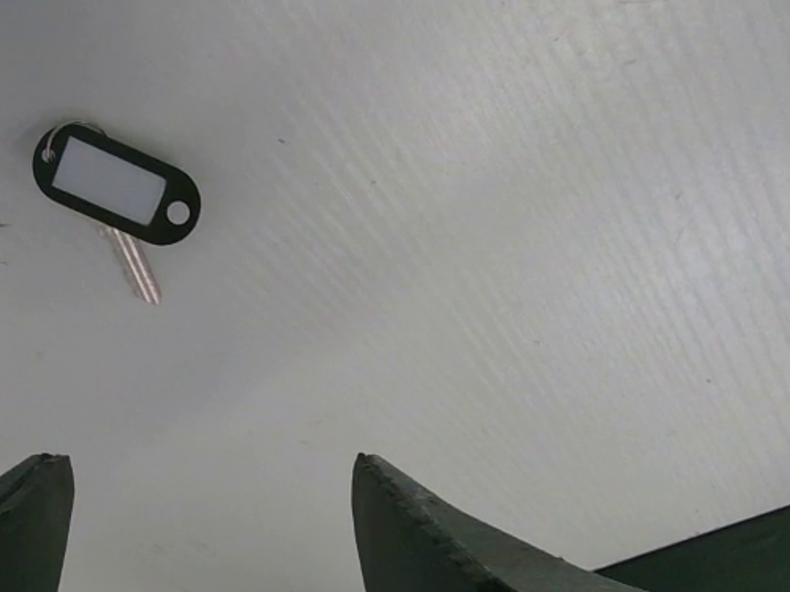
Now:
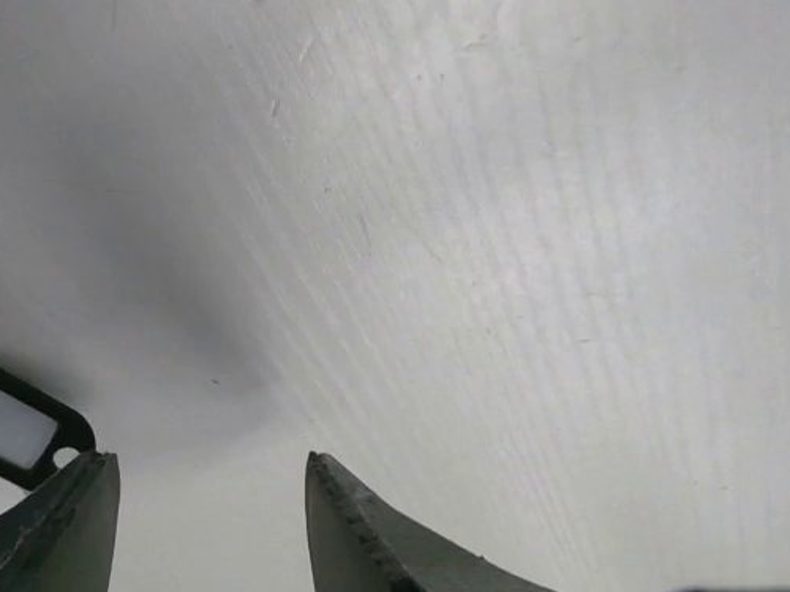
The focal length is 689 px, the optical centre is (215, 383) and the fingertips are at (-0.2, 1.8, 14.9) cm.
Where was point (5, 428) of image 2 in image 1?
[125, 190]
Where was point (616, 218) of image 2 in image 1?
out of view
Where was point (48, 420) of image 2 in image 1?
[158, 178]
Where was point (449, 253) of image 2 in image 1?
out of view
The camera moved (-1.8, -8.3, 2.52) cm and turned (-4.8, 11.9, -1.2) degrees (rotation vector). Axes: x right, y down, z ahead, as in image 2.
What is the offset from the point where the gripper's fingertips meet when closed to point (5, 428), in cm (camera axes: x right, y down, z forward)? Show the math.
Match in image 1: (125, 190)
Lens distortion: small
With the camera's turn undone = (125, 190) rotated by (4.8, -11.9, 1.2) degrees = (-27, 111)
Parallax in y = 111 − 428 = -317 px
Pixels from centre = 111 − 383 = -272 px
Depth = (focal length × move down − pixels from centre × move ahead) ÷ parallax = (689 × (-8.3) − (-272) × 2.52) ÷ (-317) = (-5718.7 − (-685.44)) ÷ (-317) = -5033.26 ÷ (-317) = 15.9 cm
Right of the camera = (x − centre x) × depth ÷ focal length = (5 − 215) × 15.9 ÷ 689 = -4.8 cm
Down from the camera = (y − centre y) × depth ÷ focal length = (428 − 383) × 15.9 ÷ 689 = 1.0 cm
Offset = (right, down, depth) − fingertips = (-4.8, 1.0, 15.9) − (-0.2, 1.8, 14.9) = (-4.6, -0.8, 1.0) cm
Between the fingers? maybe
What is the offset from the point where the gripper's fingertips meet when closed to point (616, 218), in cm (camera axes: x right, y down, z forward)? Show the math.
Match in image 1: out of view, so can't triangulate
Estimated depth ≈ 13.7 cm
Right of the camera = (x − centre x) × depth ÷ focal length = (616 − 215) × 13.7 ÷ 689 = 8.0 cm
Down from the camera = (y − centre y) × depth ÷ focal length = (218 − 383) × 13.7 ÷ 689 = -3.3 cm
Offset = (right, down, depth) − fingertips = (8.0, -3.3, 13.7) − (-0.2, 1.8, 14.9) = (8.2, -5.1, -1.2) cm
Between the fingers? no
